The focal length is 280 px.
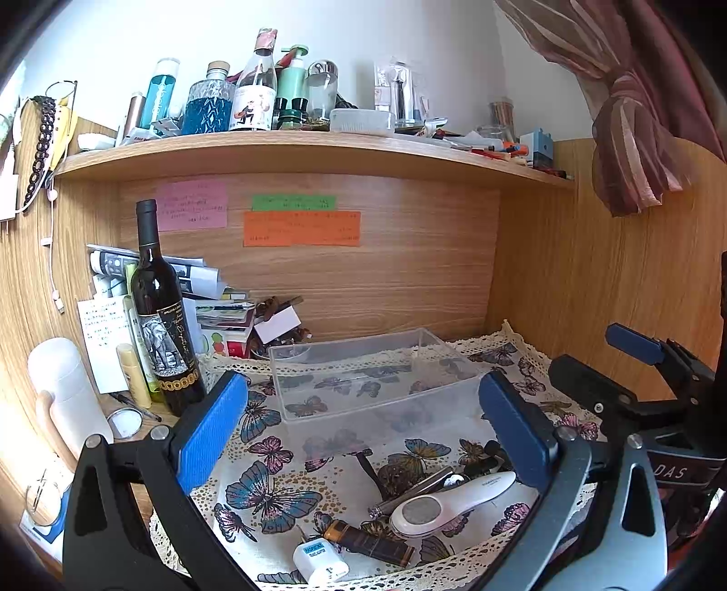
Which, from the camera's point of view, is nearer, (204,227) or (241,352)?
(241,352)

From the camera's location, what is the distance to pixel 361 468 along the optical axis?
0.868 feet

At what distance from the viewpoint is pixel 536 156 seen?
0.372m

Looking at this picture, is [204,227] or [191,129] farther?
[204,227]

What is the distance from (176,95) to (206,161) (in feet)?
0.639

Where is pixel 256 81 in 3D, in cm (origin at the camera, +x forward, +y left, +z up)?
(23.5, 12.4, 24.4)

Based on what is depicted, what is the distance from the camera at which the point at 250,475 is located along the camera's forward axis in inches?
9.20

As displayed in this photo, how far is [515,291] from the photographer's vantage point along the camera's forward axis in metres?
0.521

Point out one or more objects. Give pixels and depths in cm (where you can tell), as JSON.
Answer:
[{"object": "white adapter", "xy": [318, 561]}, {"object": "brown lighter-like stick", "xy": [368, 542]}, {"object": "clear plastic bin", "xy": [363, 378]}, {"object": "cluttered shelf", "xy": [296, 148], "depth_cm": 25.8}, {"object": "dark wine bottle", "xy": [161, 318], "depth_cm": 26.7}, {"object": "white cylinder", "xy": [67, 392]}]

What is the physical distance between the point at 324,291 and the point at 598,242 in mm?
486

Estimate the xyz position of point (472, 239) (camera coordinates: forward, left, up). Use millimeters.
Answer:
(557, -233, 117)

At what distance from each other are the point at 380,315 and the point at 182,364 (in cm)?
37.5

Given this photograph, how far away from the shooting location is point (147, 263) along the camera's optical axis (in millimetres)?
259

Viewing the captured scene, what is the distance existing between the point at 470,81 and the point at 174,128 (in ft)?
1.941

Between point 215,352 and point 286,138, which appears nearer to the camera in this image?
point 286,138

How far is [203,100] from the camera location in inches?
8.63

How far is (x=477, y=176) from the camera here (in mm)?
380

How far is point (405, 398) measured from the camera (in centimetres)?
28.4
